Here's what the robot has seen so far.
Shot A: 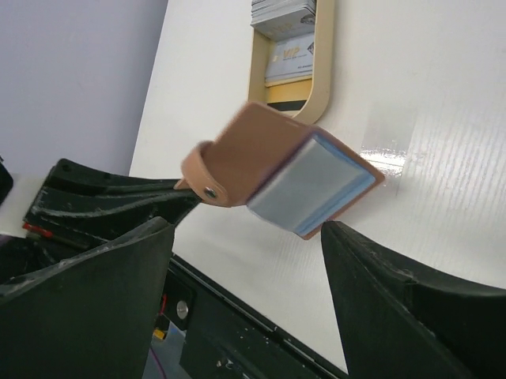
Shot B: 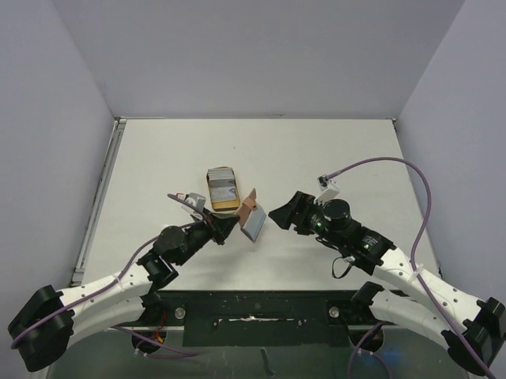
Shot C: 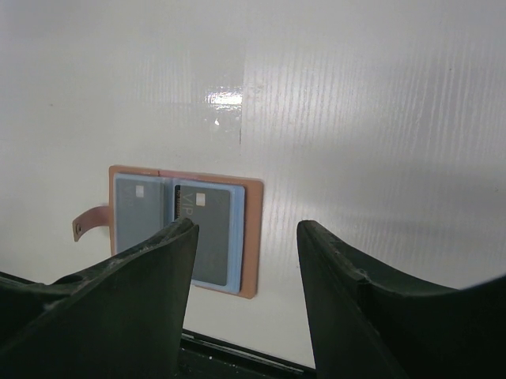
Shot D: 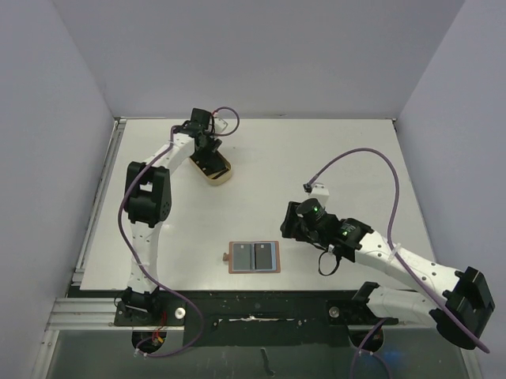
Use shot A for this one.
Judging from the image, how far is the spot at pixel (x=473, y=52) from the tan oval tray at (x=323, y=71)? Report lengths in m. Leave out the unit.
0.139
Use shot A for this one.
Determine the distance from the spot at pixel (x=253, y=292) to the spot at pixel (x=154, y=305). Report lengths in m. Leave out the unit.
0.306
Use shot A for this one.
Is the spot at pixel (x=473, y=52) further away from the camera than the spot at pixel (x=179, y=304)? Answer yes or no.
no
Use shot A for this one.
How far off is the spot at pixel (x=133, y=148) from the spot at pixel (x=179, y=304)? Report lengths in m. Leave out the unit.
0.428
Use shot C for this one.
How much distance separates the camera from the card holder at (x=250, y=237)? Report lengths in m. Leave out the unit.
0.263
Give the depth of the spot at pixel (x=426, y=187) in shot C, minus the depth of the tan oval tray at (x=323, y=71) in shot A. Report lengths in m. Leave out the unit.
-0.131
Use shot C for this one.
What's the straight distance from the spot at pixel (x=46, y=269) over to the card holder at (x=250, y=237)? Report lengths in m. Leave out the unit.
0.260
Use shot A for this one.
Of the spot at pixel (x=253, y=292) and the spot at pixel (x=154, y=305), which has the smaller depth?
spot at pixel (x=154, y=305)
